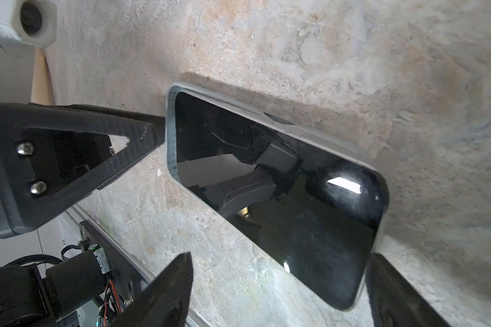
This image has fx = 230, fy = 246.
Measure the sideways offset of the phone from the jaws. 9 mm right
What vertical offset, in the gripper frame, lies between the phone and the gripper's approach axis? 13 mm up
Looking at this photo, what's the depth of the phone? 119 mm
